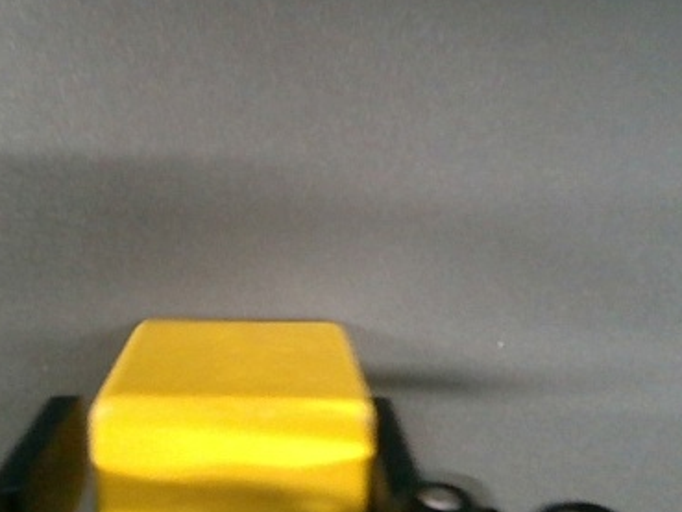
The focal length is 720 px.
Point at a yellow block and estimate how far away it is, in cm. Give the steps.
Location: (231, 426)
Edge pixels: (97, 474), (368, 474)
Size in pixels = 368 − 97 = 271 px
True size ≈ 4.7 cm
Distance from the camera = focal length × true size / size in pixels = 720 × 4.7 / 271 = 12.5 cm
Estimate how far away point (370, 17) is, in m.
0.159
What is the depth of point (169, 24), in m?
0.159
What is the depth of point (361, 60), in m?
0.161
